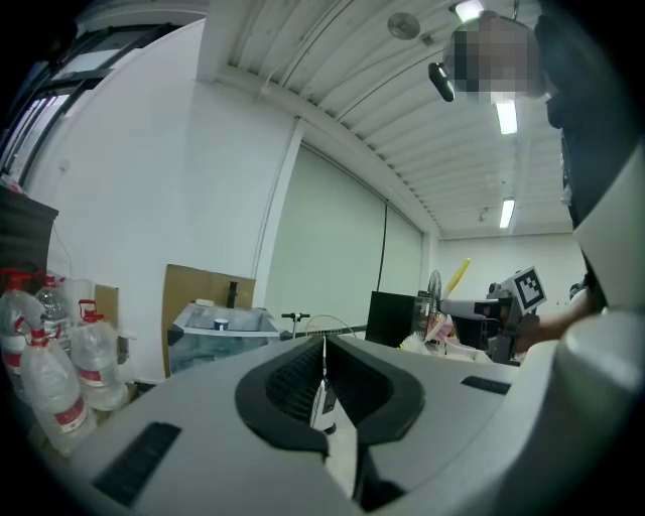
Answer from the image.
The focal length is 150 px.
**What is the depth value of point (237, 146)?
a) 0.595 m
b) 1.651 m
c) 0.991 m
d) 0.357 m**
c

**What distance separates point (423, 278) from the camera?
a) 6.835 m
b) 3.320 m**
b

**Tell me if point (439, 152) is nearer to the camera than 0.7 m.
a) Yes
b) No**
b

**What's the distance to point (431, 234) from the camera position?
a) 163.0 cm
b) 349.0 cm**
b

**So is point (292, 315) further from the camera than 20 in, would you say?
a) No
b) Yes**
b

